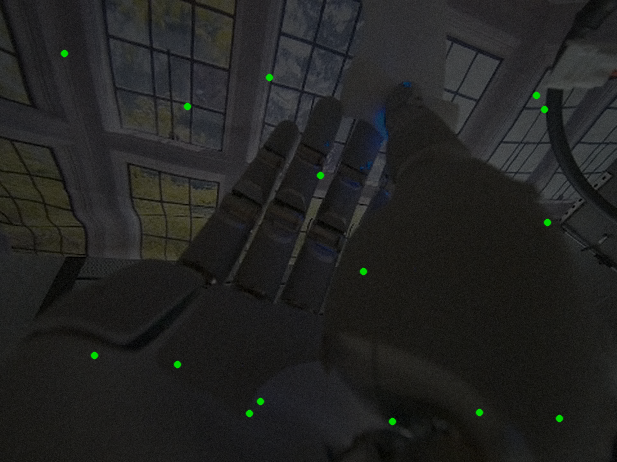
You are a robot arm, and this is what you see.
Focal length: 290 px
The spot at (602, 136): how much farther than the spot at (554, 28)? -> Around 15.9cm.
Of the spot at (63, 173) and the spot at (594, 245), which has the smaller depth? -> The spot at (63, 173).
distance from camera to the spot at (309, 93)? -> Around 49.8cm.
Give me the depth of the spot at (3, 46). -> Around 40.7cm.
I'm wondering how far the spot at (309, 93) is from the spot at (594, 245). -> Around 191.2cm.
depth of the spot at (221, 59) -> Around 44.7cm.
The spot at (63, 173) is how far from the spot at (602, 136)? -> Around 117.3cm.
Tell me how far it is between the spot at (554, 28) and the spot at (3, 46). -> Around 87.7cm.
